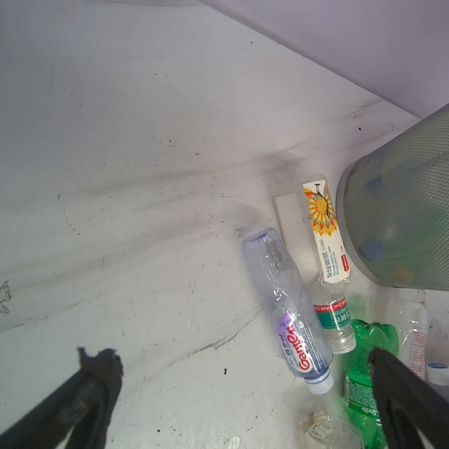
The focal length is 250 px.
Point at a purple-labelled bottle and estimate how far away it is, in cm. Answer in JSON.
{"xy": [287, 311], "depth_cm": 27.7}
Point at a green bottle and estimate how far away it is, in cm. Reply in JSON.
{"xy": [357, 392], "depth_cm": 31.0}
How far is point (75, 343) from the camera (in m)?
0.233
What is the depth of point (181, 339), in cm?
27.1
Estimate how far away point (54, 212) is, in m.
0.246
